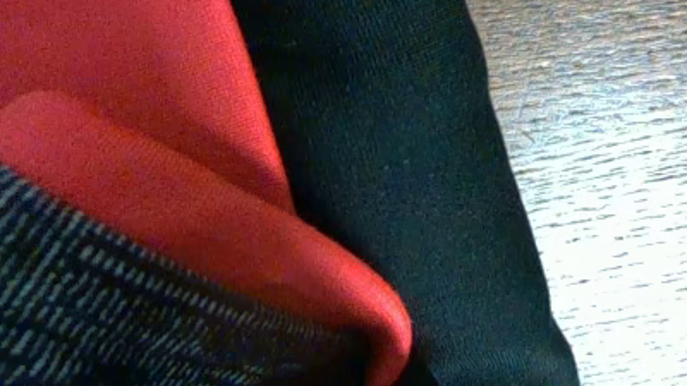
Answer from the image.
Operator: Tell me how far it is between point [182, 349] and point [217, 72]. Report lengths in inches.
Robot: Approximately 1.6 in.
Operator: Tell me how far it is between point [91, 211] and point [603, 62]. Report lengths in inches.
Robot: Approximately 3.4 in.
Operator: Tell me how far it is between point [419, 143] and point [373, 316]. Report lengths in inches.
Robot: Approximately 1.1 in.
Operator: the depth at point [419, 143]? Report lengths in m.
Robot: 0.089 m, roughly.
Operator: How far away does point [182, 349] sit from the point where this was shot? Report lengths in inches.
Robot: It's roughly 3.2 in from the lens.
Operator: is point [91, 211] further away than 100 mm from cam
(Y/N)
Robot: N.
